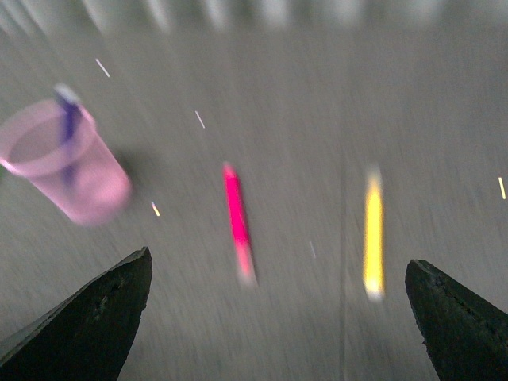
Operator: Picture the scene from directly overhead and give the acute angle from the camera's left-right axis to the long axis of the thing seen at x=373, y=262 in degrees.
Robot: 81°.
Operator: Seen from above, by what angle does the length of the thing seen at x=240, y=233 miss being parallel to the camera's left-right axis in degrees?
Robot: 80°.
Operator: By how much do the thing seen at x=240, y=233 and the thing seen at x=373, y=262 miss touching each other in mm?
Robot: 87 millimeters.
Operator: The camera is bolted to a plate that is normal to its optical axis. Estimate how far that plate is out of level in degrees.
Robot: 29°.
